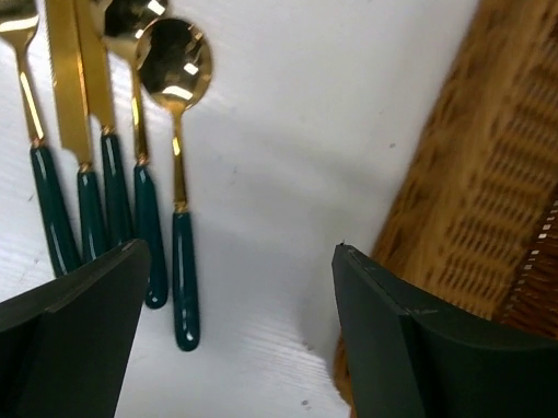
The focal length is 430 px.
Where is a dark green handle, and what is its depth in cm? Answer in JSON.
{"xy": [149, 231], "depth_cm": 23.9}
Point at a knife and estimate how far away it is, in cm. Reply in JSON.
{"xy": [66, 59], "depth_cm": 22.3}
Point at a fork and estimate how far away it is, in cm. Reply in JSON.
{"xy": [8, 1], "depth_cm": 21.4}
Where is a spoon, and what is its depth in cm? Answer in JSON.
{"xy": [175, 62], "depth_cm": 23.2}
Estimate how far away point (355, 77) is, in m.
0.252
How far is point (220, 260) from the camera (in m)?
0.256
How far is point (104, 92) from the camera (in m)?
0.228
